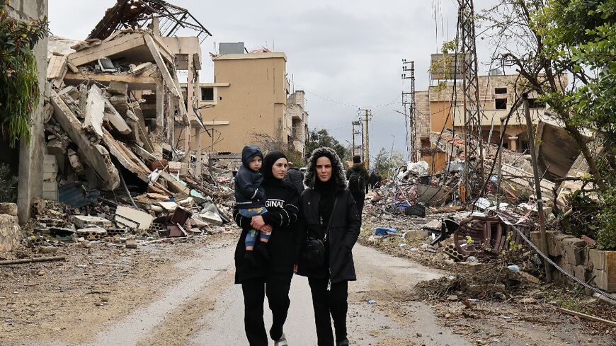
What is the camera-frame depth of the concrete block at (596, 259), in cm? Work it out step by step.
Opposite edges: (596, 249), (596, 269)
True span across the view ≈ 23.5 cm
Span in pixels = 269 − 249 = 20 px
Focal length ≈ 660 px
Depth = focal length × true span ÷ span in pixels = 660 × 23.5 ÷ 20 = 775.5 cm
